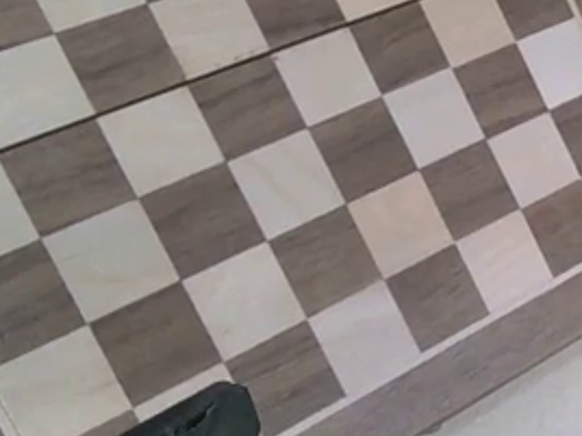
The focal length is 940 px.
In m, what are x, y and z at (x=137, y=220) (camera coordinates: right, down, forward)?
(-0.046, 0.001, 0.321)

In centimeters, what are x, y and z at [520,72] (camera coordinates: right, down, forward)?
(8.9, -5.7, 35.9)

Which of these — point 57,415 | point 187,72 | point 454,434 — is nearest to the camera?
point 57,415

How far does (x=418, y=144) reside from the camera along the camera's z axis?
0.345 meters

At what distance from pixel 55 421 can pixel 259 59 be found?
0.439ft

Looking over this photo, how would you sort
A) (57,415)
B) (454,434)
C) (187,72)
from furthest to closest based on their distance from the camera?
(454,434) → (187,72) → (57,415)

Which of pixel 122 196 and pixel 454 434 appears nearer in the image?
pixel 122 196

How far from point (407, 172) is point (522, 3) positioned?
0.285 feet

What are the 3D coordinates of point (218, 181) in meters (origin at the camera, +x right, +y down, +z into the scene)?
(-0.022, -0.012, 0.328)

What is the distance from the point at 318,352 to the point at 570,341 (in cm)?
9.8

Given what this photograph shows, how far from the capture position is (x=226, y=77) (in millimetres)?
335

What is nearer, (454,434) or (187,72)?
(187,72)

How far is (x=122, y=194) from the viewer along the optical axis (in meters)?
0.321

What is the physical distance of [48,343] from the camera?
1.016 feet

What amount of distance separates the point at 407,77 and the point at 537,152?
5.9 centimetres

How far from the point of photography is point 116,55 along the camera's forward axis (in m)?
0.328

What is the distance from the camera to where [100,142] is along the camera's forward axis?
1.059 ft

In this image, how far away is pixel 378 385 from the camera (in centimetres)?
32.8

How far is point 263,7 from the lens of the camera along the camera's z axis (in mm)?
342

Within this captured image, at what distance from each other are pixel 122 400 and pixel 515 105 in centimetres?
17.5

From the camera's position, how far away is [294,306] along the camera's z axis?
32.7 centimetres

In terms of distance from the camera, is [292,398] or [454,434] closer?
[292,398]

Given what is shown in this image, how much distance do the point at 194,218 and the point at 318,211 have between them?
0.134 ft
